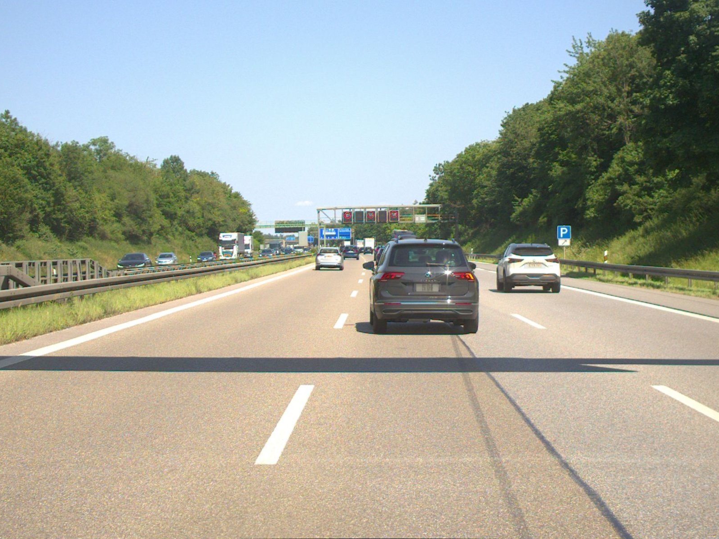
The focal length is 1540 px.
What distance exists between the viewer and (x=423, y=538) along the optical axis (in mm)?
8091

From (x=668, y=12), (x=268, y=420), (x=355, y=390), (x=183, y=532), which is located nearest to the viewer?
(x=183, y=532)

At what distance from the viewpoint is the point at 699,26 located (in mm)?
68618

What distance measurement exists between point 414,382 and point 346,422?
3906mm

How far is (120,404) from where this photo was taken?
1458 cm

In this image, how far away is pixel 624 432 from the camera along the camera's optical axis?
12.6 metres

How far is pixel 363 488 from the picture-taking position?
9817mm

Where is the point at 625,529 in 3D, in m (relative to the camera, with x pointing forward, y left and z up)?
(8.22, -1.42, -1.38)

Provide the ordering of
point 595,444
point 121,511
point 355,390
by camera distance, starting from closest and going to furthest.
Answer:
point 121,511 < point 595,444 < point 355,390

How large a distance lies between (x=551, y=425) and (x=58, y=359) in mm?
8905

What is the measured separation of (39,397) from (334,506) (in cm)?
694

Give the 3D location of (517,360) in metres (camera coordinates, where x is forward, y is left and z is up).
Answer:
(20.31, -2.08, -1.20)

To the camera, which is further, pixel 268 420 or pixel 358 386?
pixel 358 386

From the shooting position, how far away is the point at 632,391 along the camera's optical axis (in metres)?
16.1

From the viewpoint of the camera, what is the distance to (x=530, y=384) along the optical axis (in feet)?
55.3

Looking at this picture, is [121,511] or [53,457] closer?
[121,511]

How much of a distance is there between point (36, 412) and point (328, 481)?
4.73 meters

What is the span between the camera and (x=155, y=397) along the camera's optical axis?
50.0 ft

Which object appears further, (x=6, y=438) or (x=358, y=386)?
(x=358, y=386)

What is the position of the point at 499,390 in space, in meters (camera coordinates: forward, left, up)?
(16.21, -1.47, -1.26)

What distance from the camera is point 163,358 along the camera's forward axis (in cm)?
2060

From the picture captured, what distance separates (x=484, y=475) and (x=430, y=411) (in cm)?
402

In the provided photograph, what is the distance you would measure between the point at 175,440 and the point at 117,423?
129 centimetres
